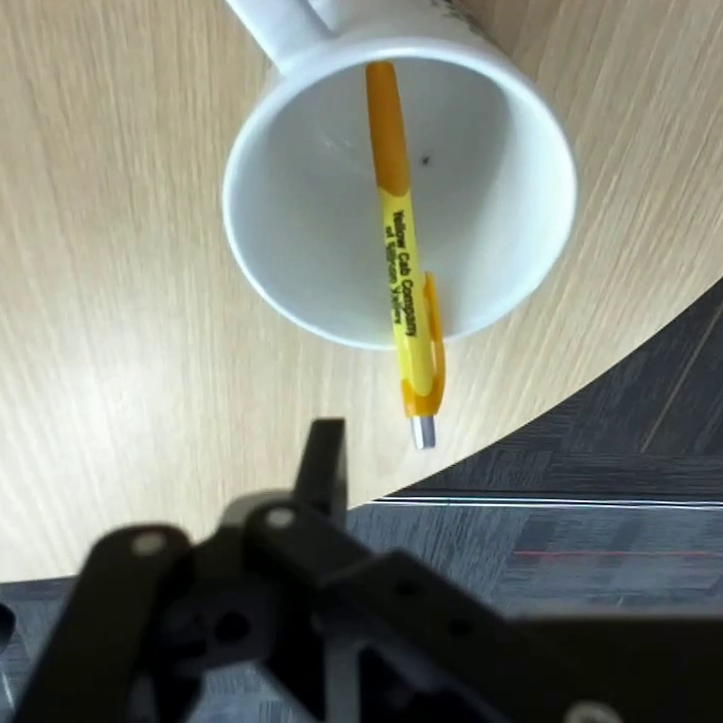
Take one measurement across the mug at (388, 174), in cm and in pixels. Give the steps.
Physical size ≈ 8.9 cm
Edge pixels: (225, 174), (574, 174)
Size in the image = 574 − 225 = 349 px
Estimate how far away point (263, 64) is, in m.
0.257
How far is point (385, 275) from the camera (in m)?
0.239
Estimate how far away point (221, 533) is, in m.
0.120
